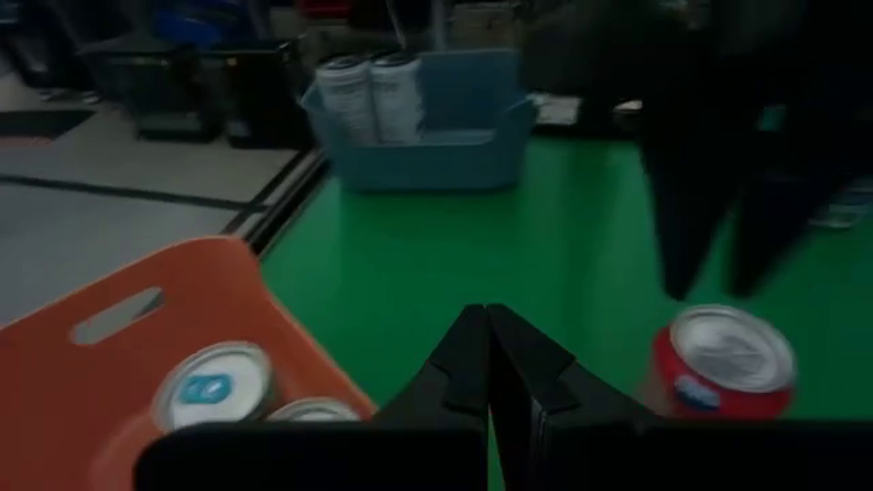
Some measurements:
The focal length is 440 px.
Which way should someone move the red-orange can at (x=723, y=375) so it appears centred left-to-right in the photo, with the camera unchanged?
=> left
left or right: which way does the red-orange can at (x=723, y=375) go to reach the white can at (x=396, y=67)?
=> left
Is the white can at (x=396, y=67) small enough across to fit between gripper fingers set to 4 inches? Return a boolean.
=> true
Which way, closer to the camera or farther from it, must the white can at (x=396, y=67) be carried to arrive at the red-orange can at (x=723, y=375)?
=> closer
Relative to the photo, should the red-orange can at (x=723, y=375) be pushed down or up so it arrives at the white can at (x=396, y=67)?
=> up
